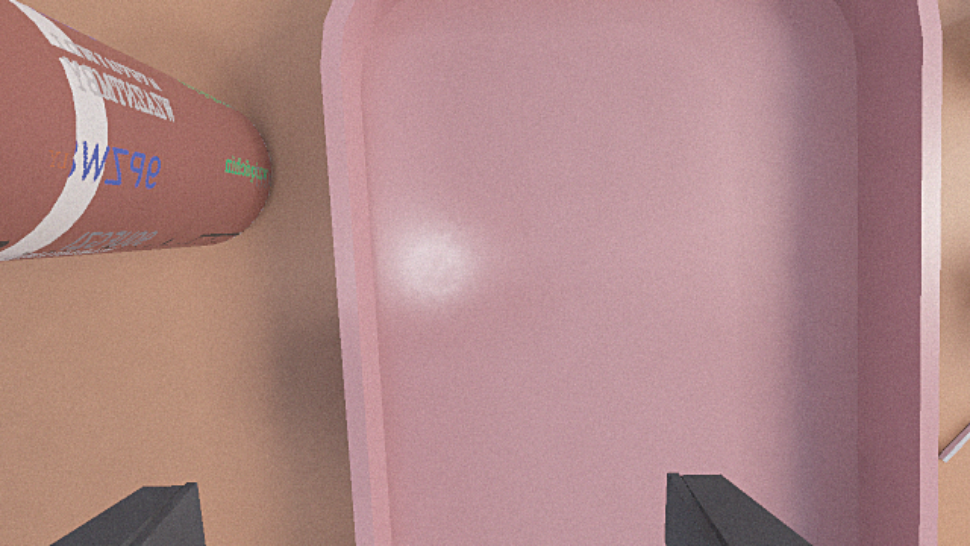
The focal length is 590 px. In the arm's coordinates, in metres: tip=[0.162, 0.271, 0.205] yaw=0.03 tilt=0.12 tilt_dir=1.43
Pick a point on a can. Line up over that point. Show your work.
Can: at (114, 150)
Going straight down, the gripper lands at: (457, 350)
Gap right in the picture: about -0.065 m
Gap up in the picture: about 0.063 m
Picture right, in the arm's axes = (cos(yaw), sin(yaw)) = (cos(0.03), sin(0.03)) = (1.000, 0.030)
Picture up, in the arm's axes = (-sin(yaw), cos(yaw)) = (-0.030, 1.000)
Move = gap right * picture right + gap up * picture up = -0.065 * (1.000, 0.030) + 0.063 * (-0.030, 1.000) = (-0.067, 0.061) m
New position = tip + move = (0.162, 0.271) + (-0.067, 0.061) = (0.095, 0.332) m
Distance to move = sqrt((-0.067)^2 + 0.061^2) = 0.091 m
Lined up already (within 0.02 m)? 0.091 >= 0.02, so no
